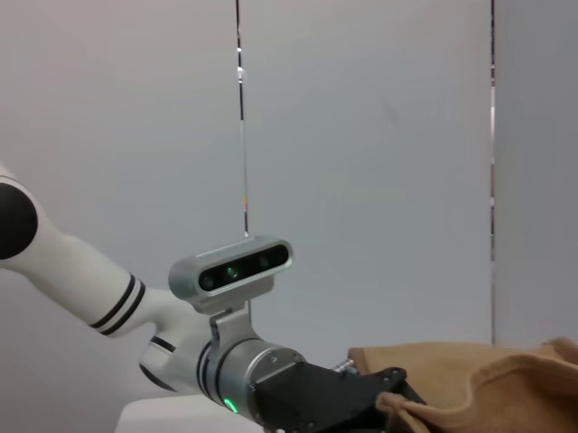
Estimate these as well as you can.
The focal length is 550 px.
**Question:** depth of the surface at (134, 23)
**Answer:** Approx. 76.0 cm.

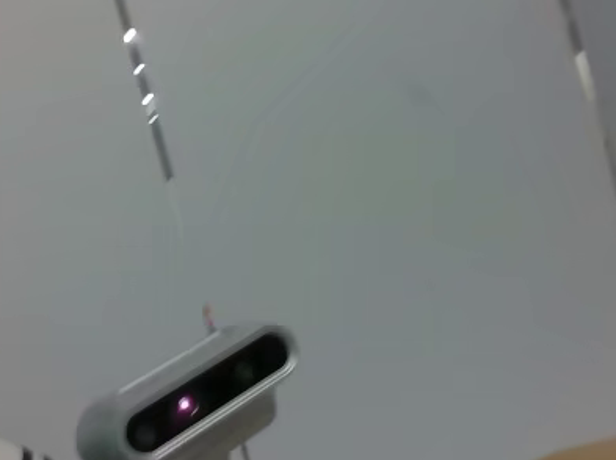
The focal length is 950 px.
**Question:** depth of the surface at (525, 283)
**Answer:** Approx. 84.5 cm.

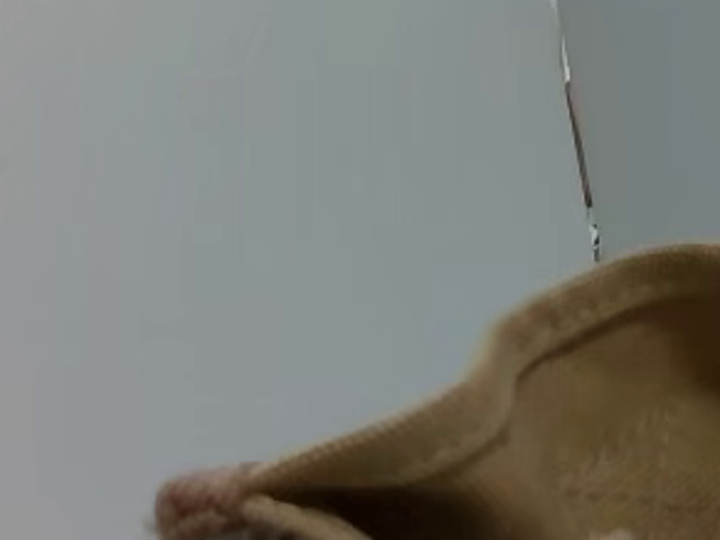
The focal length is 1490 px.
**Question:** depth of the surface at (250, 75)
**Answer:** Approx. 78.8 cm.

